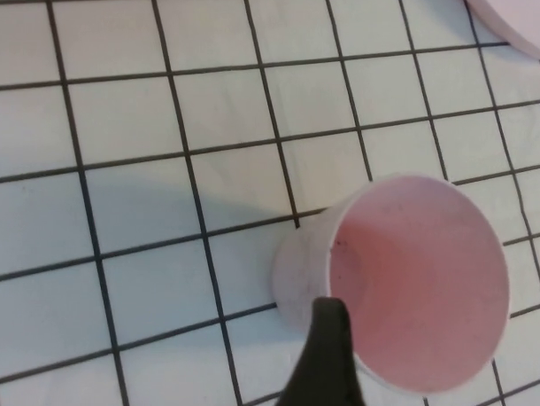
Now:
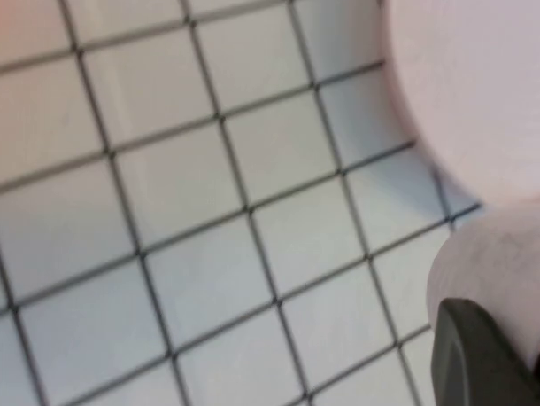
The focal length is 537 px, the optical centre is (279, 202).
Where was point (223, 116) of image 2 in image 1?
out of view
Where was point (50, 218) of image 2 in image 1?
out of view
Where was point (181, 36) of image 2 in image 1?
out of view
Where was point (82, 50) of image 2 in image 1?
out of view
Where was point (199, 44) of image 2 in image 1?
out of view
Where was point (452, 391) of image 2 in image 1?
on the gripper
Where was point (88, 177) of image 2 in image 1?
out of view
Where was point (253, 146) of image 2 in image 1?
out of view
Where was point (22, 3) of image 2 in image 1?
out of view
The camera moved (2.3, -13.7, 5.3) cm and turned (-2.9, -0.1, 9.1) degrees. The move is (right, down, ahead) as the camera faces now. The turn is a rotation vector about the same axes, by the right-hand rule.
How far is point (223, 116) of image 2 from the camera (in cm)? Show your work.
Same point in image 1: out of view, so can't triangulate
Depth: about 26.3 cm
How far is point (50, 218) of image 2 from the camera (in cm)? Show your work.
Same point in image 1: out of view, so can't triangulate
Depth: about 23.1 cm
